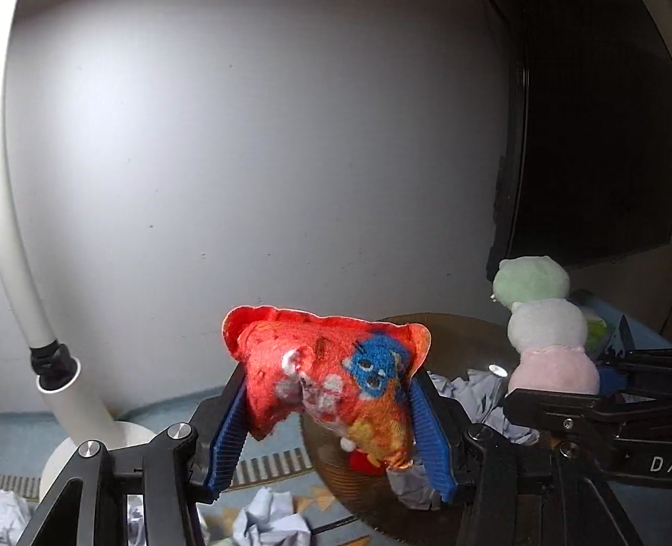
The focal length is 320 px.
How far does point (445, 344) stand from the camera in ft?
1.136

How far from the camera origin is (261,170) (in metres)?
0.240

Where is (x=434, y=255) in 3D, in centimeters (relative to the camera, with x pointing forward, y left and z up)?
(33.9, -10.8, 1.9)

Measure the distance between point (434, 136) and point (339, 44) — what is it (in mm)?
125

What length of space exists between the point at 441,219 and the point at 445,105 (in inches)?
4.70

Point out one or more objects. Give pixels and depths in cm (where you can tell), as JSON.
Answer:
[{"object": "red plush toy", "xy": [332, 382], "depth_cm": 9.0}, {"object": "white desk lamp", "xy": [59, 408]}, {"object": "brown ribbed basket", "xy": [363, 492], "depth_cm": 19.8}]

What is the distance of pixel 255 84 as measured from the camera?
8.24 inches

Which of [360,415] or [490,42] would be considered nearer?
[360,415]

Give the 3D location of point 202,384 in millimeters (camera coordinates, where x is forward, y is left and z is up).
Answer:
(294, 136, -113)

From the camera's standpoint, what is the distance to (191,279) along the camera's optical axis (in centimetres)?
25.1

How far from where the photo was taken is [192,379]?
287mm

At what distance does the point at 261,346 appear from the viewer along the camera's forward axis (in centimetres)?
9.9

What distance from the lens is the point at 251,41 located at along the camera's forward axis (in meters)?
0.193

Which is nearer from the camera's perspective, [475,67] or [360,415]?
[360,415]

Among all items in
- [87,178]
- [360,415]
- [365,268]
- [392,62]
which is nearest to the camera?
[360,415]

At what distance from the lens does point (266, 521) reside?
18.8 cm

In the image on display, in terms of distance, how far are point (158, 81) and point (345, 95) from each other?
149 mm

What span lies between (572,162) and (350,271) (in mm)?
247
